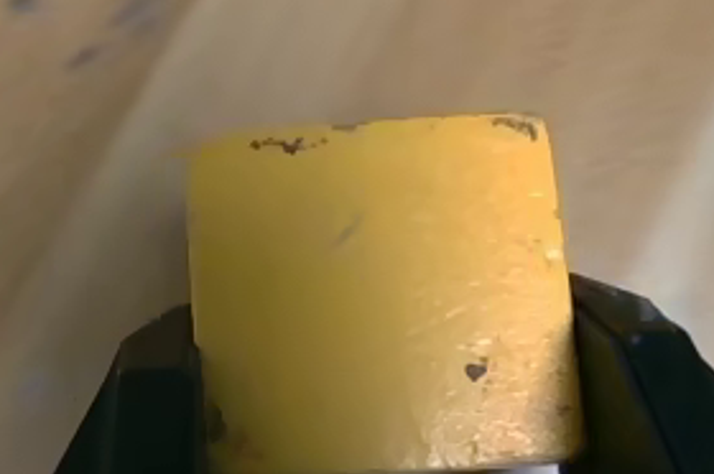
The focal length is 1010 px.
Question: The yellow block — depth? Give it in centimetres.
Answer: About 10.9 cm.

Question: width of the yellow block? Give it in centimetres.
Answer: About 4.0 cm.

